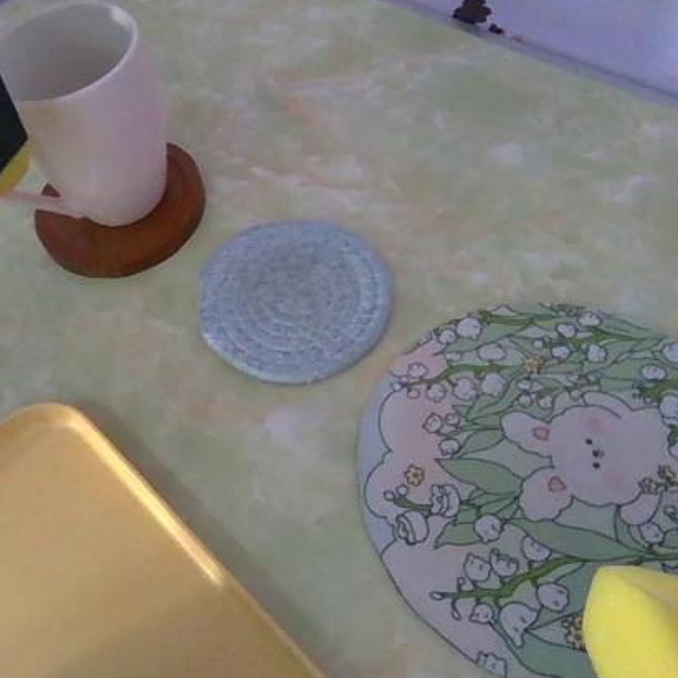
(1) If the yellow tray at pixel (80, 592) were shoved to the left across the picture, would it head toward the middle or the edge?
Solution: The edge.
(2) If the yellow tray at pixel (80, 592) were dragged vertically to the bottom of the photo, would the bottom-left quarter contain it?
Solution: Yes.
